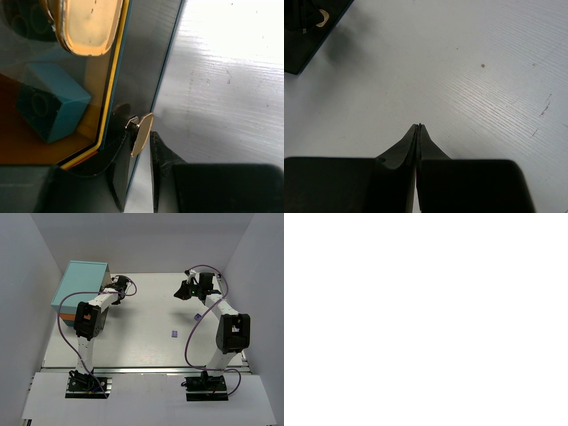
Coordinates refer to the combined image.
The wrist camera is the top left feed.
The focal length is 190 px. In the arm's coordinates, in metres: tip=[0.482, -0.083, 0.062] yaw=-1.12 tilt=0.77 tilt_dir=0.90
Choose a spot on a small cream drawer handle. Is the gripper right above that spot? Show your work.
Small cream drawer handle: at (142, 129)
Spot straight below the gripper: (140, 135)
Gap right in the picture ~ 0.000 m
Gap up in the picture ~ 0.004 m
Picture right, in the arm's axes = (cos(yaw), sin(yaw)) = (cos(-1.12), sin(-1.12)) = (0.436, -0.900)
Picture up, in the arm's axes = (-sin(yaw), cos(yaw)) = (0.900, 0.436)
Move = gap right * picture right + gap up * picture up = 0.000 * (0.436, -0.900) + 0.004 * (0.900, 0.436) = (0.004, 0.002) m
New position = tip + move = (0.482, -0.083) + (0.004, 0.002) = (0.486, -0.081) m
Length of the move = sqrt(0.004**2 + 0.002**2) = 0.004 m
Lined up (within 0.02 m)? 0.004 < 0.02, so yes
